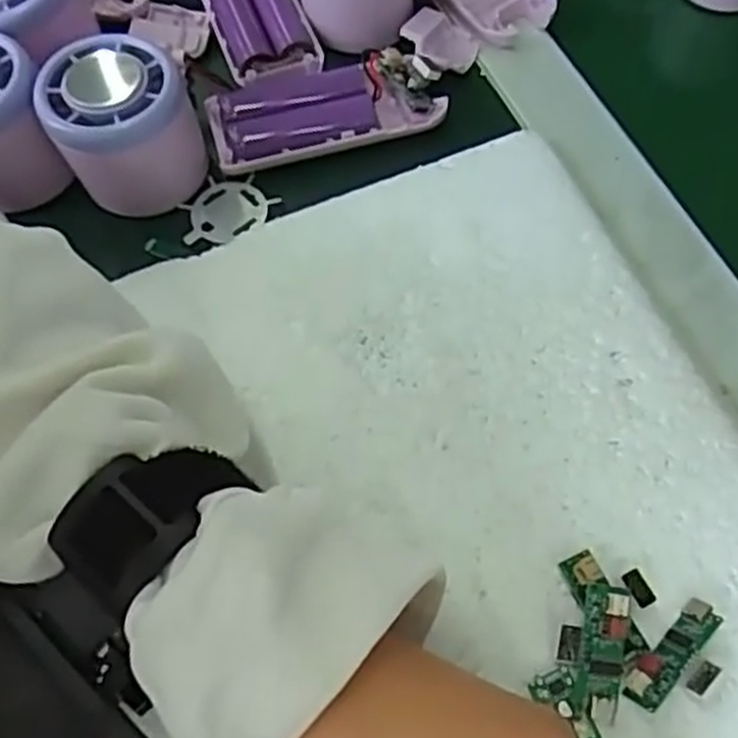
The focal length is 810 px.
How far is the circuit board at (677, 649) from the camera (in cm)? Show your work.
Edges: (706, 602), (632, 701)
Physical size ≈ 4.0 cm
Size in pixels = √((706 − 632)² + (701 − 602)²) = 124 px
Distance from the camera = focal length × physical size / size in pixels = 810 × 4.0 / 124 = 26.1 cm
